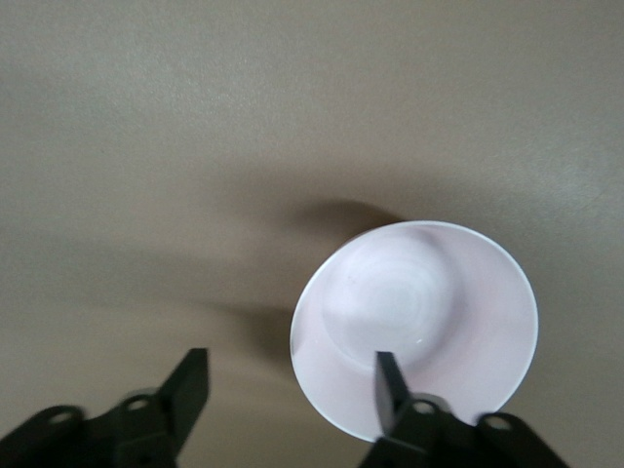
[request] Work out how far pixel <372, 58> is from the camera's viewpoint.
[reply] 19.7 cm.
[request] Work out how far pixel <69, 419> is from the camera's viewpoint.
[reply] 10.4 cm.
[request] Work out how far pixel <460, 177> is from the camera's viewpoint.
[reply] 21.2 cm.
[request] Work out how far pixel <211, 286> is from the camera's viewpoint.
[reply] 22.0 cm.
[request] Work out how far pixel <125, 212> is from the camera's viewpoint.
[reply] 20.9 cm.
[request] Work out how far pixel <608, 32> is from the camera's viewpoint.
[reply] 19.8 cm.
